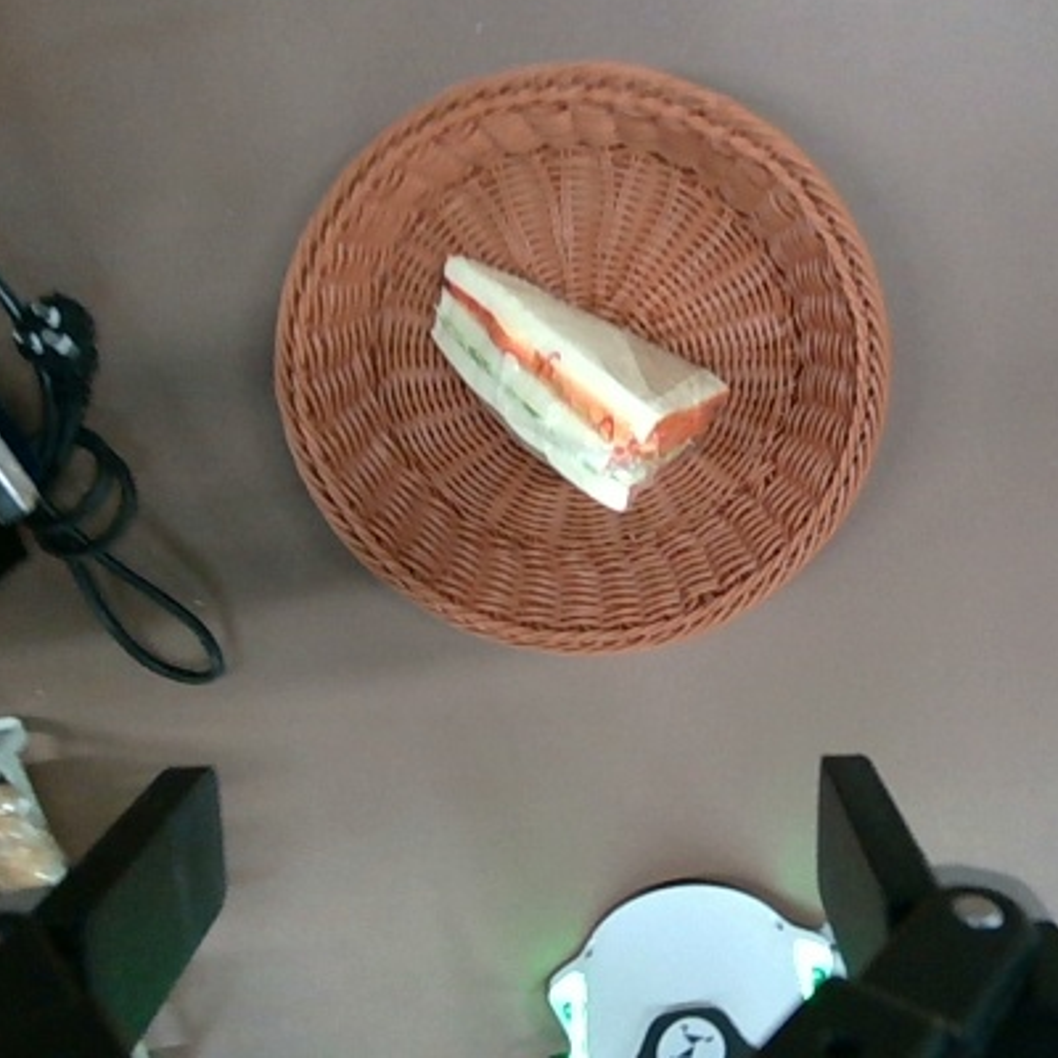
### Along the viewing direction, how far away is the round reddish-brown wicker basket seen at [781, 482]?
541 millimetres.

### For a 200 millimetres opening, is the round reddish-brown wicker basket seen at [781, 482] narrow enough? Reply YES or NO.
NO.

